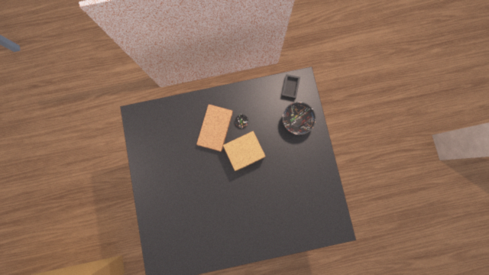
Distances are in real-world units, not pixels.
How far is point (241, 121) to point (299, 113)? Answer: 24.3cm
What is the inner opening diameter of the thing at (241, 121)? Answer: 4.8cm
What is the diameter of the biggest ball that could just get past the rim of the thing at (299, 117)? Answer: 12.3cm
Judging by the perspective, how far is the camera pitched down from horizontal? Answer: 82°
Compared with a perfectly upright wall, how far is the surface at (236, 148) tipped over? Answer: 90°
